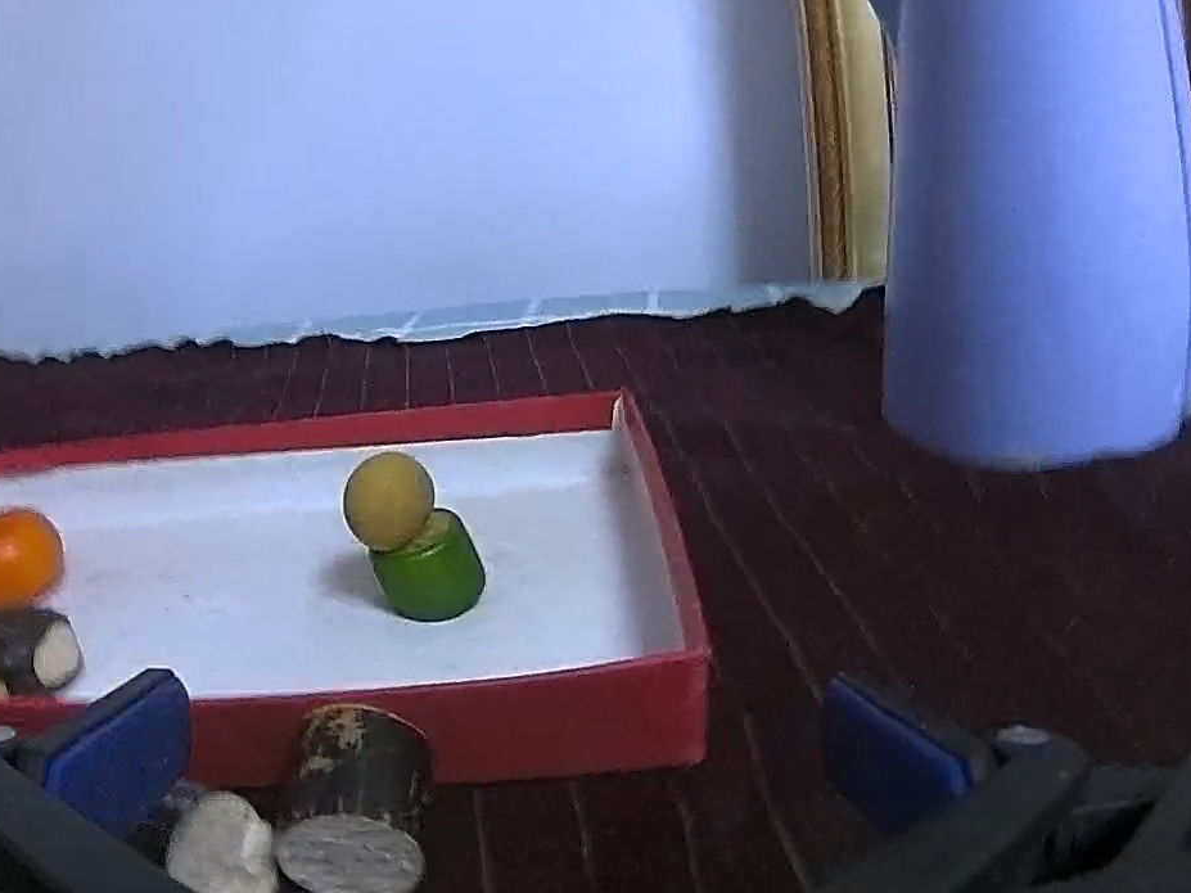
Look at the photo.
Q: Would pushing the orange near (7, 559) to the right, as seen from the camera, move it toward the blue kettle?
A: yes
Q: To stop the orange near (7, 559) from being pushed sideways into the yellowish fruit near (392, 490), which side of the orange near (7, 559) should a stopper go on, right or left, as the camera sees it?
A: right
Q: To nest the blue kettle onto the yellowish fruit near (392, 490), which horizontal direction must the blue kettle move as the camera sees it: right or left?
A: left
Q: Taking the top-left corner as the origin, which would have the minimum y pixel coordinate, the blue kettle or the orange near (7, 559)?
A: the blue kettle
